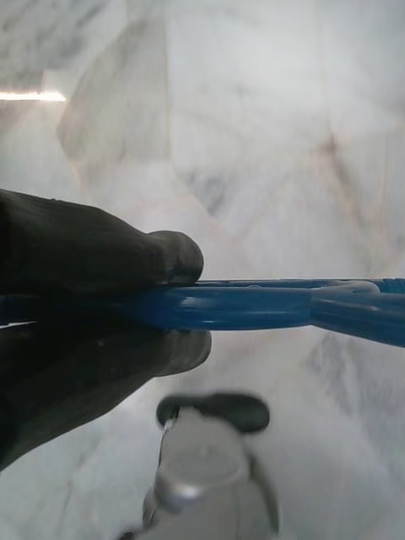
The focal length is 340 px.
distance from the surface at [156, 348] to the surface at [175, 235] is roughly 3 cm
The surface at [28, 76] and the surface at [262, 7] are 55 cm apart.
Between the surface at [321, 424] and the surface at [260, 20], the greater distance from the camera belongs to the surface at [260, 20].
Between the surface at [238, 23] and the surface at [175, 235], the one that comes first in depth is the surface at [175, 235].
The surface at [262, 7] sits 75 cm from the camera.
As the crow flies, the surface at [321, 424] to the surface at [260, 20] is 84 cm.
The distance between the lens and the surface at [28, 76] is 75 cm.
